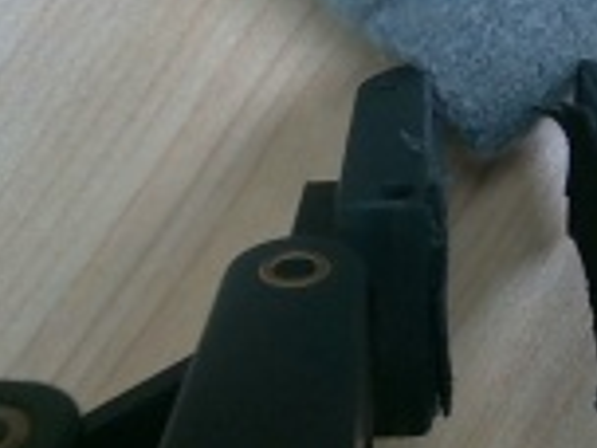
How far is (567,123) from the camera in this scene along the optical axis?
9.1cm

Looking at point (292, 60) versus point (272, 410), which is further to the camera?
point (292, 60)

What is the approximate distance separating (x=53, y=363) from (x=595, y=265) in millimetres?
63

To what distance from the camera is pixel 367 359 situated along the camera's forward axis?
0.217 feet

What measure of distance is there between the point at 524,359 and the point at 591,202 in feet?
0.104

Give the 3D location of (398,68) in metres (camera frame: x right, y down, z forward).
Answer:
(0.012, -0.018, 0.099)

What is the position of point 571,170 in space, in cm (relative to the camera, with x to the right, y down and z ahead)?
(3.1, -0.6, 9.4)

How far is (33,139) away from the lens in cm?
10.4

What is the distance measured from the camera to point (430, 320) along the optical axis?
0.255 ft

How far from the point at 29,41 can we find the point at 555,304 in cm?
7.2

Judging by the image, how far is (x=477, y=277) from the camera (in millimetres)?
109

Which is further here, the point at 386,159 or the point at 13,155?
the point at 13,155

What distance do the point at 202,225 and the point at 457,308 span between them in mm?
34

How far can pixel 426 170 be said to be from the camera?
7.6cm

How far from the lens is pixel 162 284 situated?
10.6cm

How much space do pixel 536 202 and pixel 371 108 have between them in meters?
0.033

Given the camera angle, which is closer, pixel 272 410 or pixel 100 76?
pixel 272 410

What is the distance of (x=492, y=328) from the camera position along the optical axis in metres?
0.110

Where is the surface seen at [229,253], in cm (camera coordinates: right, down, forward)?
(-0.8, 0.3, 10.7)

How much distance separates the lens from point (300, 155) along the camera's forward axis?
106mm

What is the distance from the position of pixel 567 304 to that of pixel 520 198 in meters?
0.016
